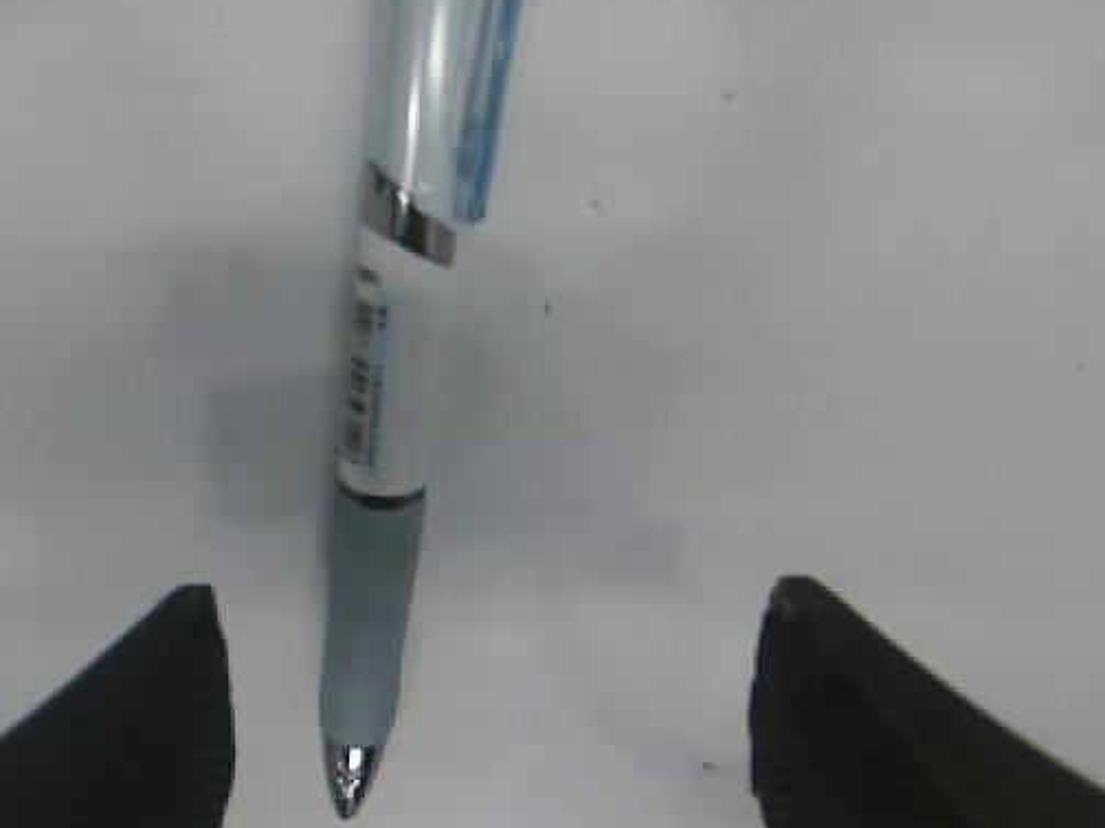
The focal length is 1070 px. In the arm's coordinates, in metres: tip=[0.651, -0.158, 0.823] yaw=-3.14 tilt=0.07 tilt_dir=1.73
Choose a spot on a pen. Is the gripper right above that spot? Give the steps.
Pen: pixel (387, 407)
Spot straight below the gripper: (479, 453)
Offset right in the image ≈ -0.012 m
Offset up in the image ≈ 0.012 m
Image right, in the arm's axes = (cos(yaw), sin(yaw)) = (cos(-3.14), sin(-3.14)) = (-1.000, -0.002)
Image up, in the arm's axes = (-sin(yaw), cos(yaw)) = (0.002, -1.000)
Move = offset right × image right + offset up × image up = -0.012 × (-1.000, -0.002) + 0.012 × (0.002, -1.000) = (0.012, -0.012) m
Goal = tip + move = (0.651, -0.158) + (0.012, -0.012) = (0.663, -0.170) m
Distance to move = √(0.012² + (-0.012)²) = 0.017 m
Lined up (within 0.02 m)? 0.017 < 0.02, so yes
